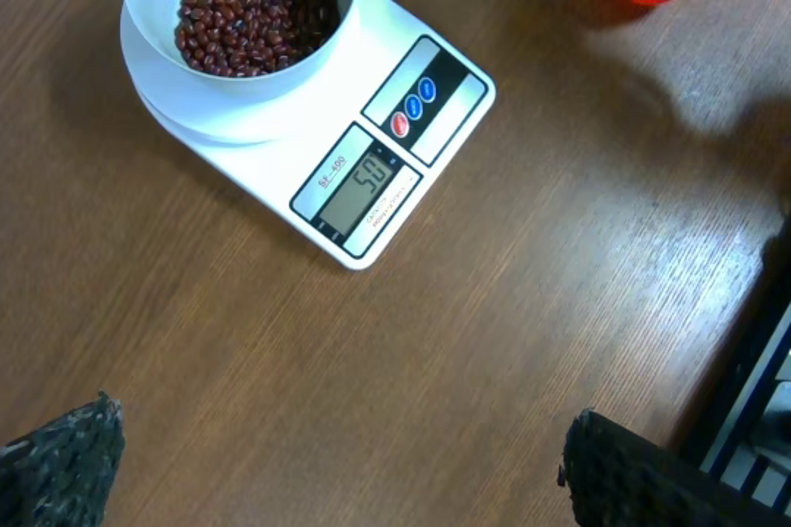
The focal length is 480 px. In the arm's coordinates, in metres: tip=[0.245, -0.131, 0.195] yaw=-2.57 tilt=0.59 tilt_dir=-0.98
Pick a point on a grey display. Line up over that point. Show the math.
Grey display: pixel (361, 188)
Going straight down, the gripper lands at: (355, 362)
Offset right in the picture ≈ 0.003 m
Offset up in the picture ≈ 0.106 m
Picture right, in the arm's axes = (cos(yaw), sin(yaw)) = (cos(-2.57), sin(-2.57)) = (-0.841, -0.541)
Picture up, in the arm's axes = (-sin(yaw), cos(yaw)) = (0.541, -0.841)
Move = offset right × picture right + offset up × picture up = 0.003 × (-0.841, -0.541) + 0.106 × (0.541, -0.841) = (0.055, -0.091) m
Target = tip + move = (0.245, -0.131) + (0.055, -0.091) = (0.300, -0.222) m
Distance to move = √(0.055² + (-0.091)²) = 0.106 m
Already lined up (within 0.02 m)? 0.106 ≥ 0.02, so no
